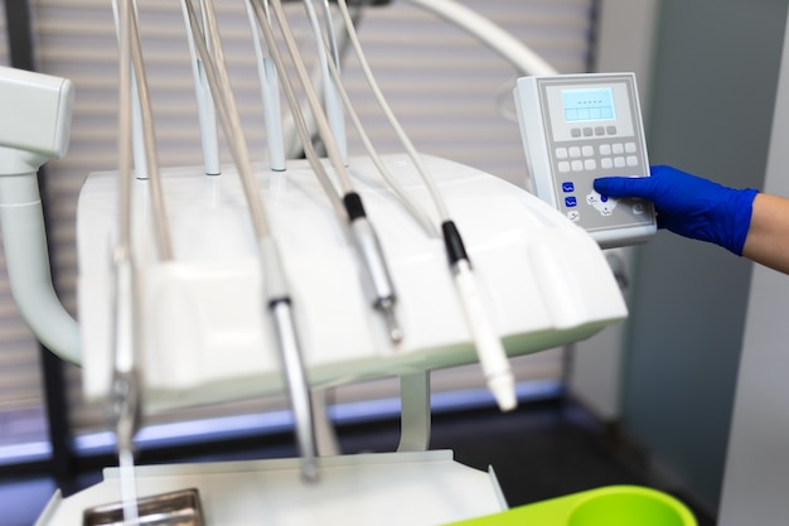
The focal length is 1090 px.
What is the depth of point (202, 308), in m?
0.840
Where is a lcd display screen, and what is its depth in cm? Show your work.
Location: (589, 105)
Edges: (564, 105), (613, 105)
Size in the image = 613 - 564 = 49 px
Physical size: about 5.3 cm
Distance from the camera = focal length * physical size / size in the image = 1090 * 5.3 / 49 = 117.9 cm
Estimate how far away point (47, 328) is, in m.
0.989
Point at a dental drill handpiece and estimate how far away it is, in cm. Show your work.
Location: (373, 265)
Edges: (349, 193), (398, 342)
Size in the image = sqrt((398 - 349)^2 + (342 - 193)^2) = 157 px
Physical size: about 12.4 cm
Distance from the camera = focal length * physical size / size in the image = 1090 * 12.4 / 157 = 86.1 cm
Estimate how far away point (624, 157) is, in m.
1.186
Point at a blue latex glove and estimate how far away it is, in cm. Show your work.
Location: (690, 204)
Edges: (596, 179), (749, 225)
Size in the image = sqrt((749 - 596)^2 + (225 - 179)^2) = 160 px
Physical size: about 19.9 cm
Distance from the camera = focal length * physical size / size in the image = 1090 * 19.9 / 160 = 135.6 cm
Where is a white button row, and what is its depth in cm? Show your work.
Location: (594, 163)
Edges: (557, 167), (637, 160)
Size in the image = sqrt((637 - 557)^2 + (167 - 160)^2) = 80 px
Physical size: about 8.5 cm
Distance from the camera = focal length * physical size / size in the image = 1090 * 8.5 / 80 = 115.8 cm
